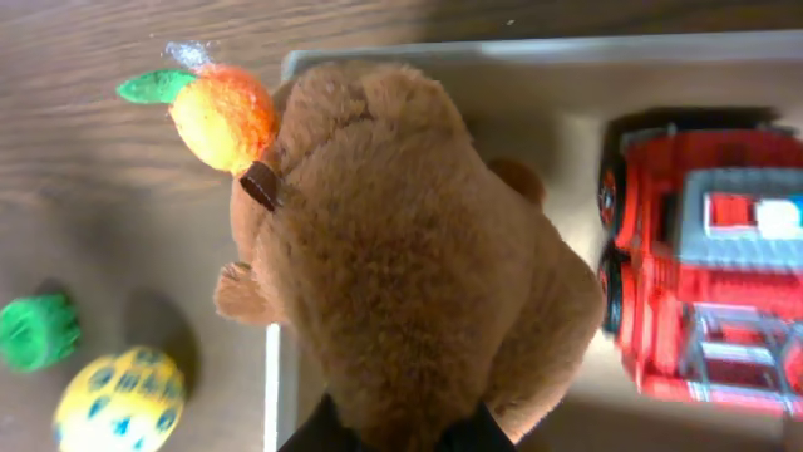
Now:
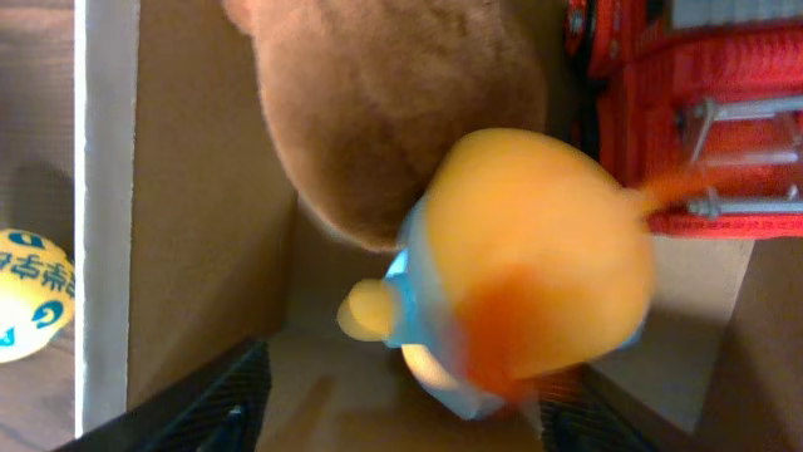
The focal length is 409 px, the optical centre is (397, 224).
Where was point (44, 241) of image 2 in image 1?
[159, 358]
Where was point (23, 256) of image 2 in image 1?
[147, 375]
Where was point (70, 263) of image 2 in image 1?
[178, 374]
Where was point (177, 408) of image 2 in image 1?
on the gripper
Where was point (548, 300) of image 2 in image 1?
out of view
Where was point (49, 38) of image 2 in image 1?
[160, 191]
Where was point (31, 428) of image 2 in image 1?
out of view
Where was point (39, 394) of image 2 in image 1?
out of view
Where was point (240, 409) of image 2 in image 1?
on the gripper
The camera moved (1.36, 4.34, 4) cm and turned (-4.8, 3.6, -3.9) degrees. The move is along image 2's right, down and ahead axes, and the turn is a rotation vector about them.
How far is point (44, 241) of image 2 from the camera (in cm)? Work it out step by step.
Match in image 1: (159, 358)
Lens distortion: small
Without the rotation = (159, 358) rotated by (4.8, -3.6, 3.9) degrees = (121, 308)
Disparity in x = 121 - 44 = 77 px
Pixels from centre = 121 - 397 = -276 px
Depth = (focal length * move right - pixels from centre * move ahead) / disparity = (409 * 1.36 - (-276) * 4) / 77 = (556.24 - (-1104)) / 77 = 1660.24 / 77 = 21.6 cm
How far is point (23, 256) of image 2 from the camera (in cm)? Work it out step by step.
Match in image 1: (147, 375)
Lens distortion: small
Without the rotation = (147, 375) rotated by (4.8, -3.6, 3.9) degrees = (108, 324)
Disparity in x = 108 - 23 = 85 px
Pixels from centre = 108 - 397 = -289 px
Depth = (focal length * move right - pixels from centre * move ahead) / disparity = (409 * 1.36 - (-289) * 4) / 85 = (556.24 - (-1156)) / 85 = 1712.24 / 85 = 20.1 cm
